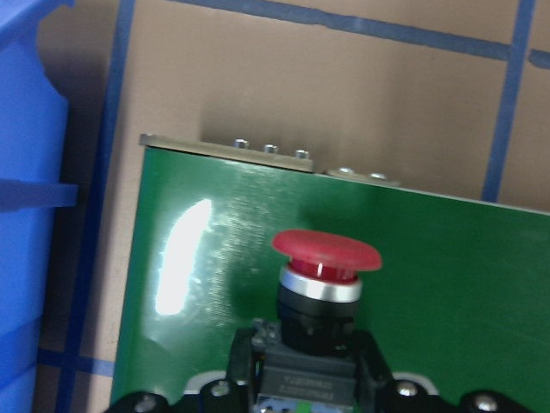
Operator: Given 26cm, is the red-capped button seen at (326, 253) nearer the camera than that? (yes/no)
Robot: Yes.
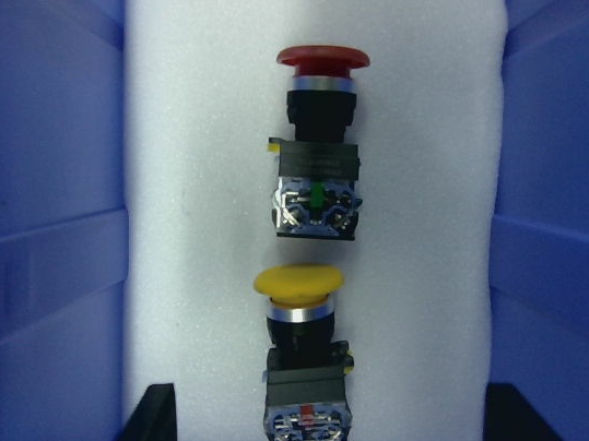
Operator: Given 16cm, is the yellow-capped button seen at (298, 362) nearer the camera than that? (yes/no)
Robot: No.
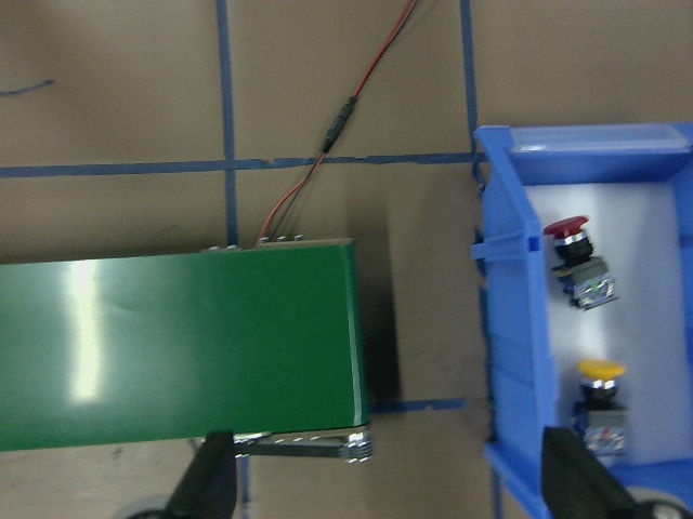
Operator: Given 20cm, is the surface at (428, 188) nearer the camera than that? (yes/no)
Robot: No.
